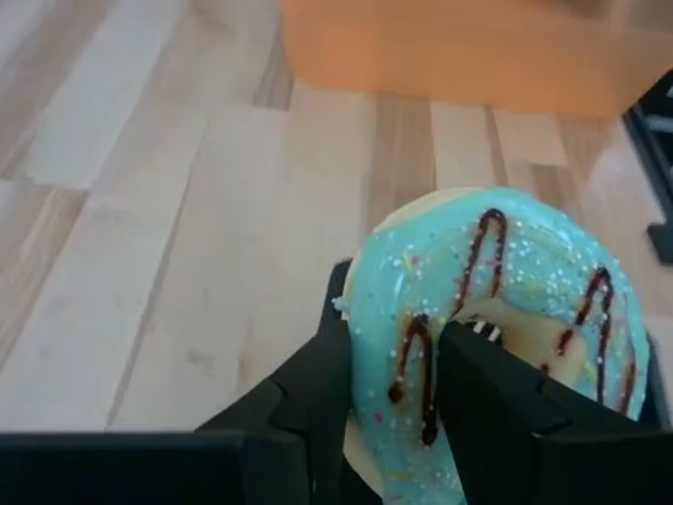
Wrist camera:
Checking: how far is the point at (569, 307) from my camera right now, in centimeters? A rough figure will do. 10
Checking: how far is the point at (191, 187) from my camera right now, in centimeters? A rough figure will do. 24
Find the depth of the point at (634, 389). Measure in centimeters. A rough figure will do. 10
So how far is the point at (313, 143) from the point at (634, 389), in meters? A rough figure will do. 0.21
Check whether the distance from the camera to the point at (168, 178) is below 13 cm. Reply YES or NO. NO
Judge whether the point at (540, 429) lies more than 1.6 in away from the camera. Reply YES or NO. YES
